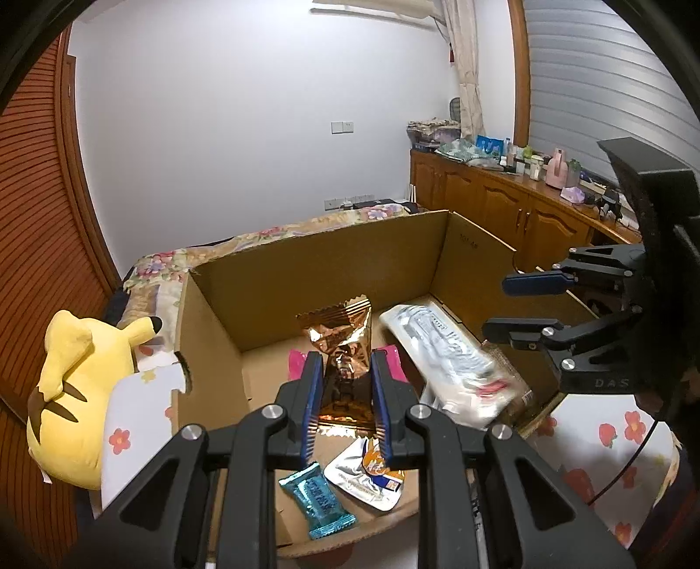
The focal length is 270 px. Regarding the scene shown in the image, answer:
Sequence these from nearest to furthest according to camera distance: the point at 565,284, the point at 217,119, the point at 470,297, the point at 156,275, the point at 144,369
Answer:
1. the point at 565,284
2. the point at 470,297
3. the point at 144,369
4. the point at 156,275
5. the point at 217,119

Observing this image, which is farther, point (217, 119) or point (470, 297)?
point (217, 119)

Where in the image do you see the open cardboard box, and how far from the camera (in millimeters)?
[315,262], 272 millimeters

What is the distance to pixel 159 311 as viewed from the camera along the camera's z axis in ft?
2.374

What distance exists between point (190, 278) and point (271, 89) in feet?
5.805

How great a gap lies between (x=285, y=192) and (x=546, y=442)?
197.4 centimetres

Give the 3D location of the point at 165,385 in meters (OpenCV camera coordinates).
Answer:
(-0.218, 0.113, 0.251)

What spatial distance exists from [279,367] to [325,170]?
183.7 cm

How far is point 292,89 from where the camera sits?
1395mm

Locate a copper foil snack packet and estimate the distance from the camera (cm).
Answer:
[343, 350], 12.1 cm

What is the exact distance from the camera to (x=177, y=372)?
26.8 cm

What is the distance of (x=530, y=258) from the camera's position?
3.946 feet

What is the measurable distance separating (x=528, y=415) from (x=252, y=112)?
1940 millimetres

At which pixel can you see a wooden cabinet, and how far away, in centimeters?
(502, 206), 129.1 centimeters

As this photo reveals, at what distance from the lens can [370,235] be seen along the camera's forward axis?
0.281m

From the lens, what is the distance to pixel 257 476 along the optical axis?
5.0 cm

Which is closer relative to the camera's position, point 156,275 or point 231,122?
point 156,275

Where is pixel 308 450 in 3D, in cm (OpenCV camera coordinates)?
(-1.2, 4.7, 6.9)

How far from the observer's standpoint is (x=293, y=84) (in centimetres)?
137.6

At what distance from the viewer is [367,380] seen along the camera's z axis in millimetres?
113

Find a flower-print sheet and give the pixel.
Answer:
(613, 438)

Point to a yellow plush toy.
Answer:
(75,394)
